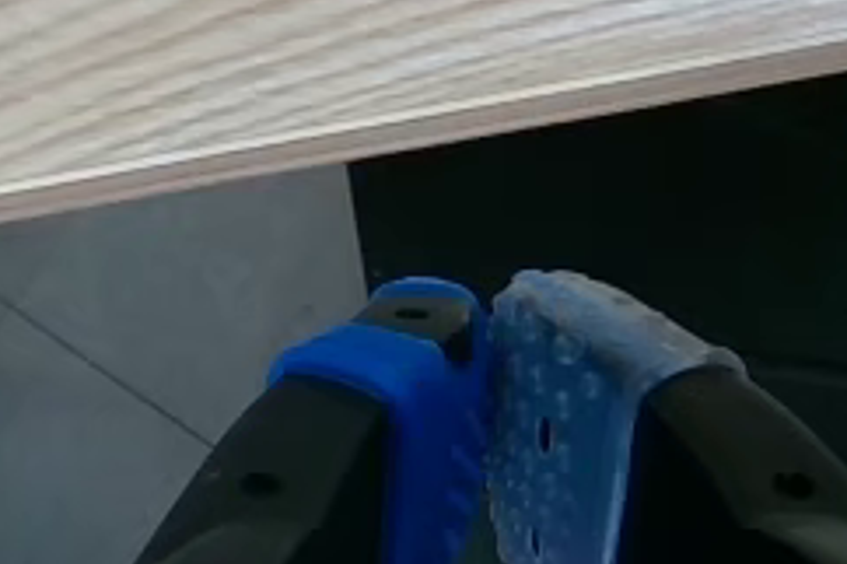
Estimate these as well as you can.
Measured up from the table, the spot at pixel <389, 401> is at 2.6 inches.
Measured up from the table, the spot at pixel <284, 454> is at 3.0 inches.
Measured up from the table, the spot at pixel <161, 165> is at 0.0 inches.
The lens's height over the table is 6.8 inches.
